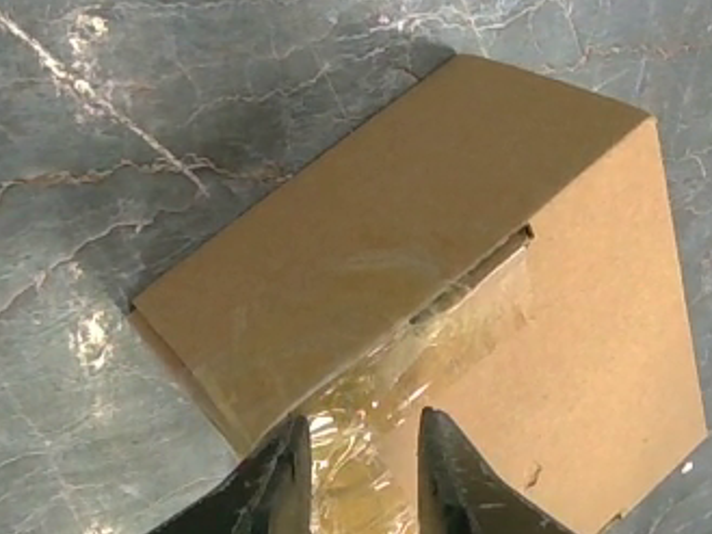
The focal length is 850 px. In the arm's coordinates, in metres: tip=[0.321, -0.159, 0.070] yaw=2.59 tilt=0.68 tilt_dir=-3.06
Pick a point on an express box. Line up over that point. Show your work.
Express box: at (420, 225)
Spot straight below the gripper: (342, 423)
Gap right in the picture ~ 0.030 m
Gap up in the picture ~ 0.026 m
Picture right, in the arm's axes = (cos(yaw), sin(yaw)) = (cos(2.59), sin(2.59)) = (-0.852, 0.524)
Picture up, in the arm's axes = (-sin(yaw), cos(yaw)) = (-0.524, -0.852)
Move = gap right * picture right + gap up * picture up = 0.030 * (-0.852, 0.524) + 0.026 * (-0.524, -0.852) = (-0.039, -0.006) m
New position = tip + move = (0.321, -0.159) + (-0.039, -0.006) = (0.282, -0.165) m
Distance to move = sqrt((-0.039)**2 + (-0.006)**2) = 0.039 m
Already lined up (within 0.02 m)? 0.039 >= 0.02, so no
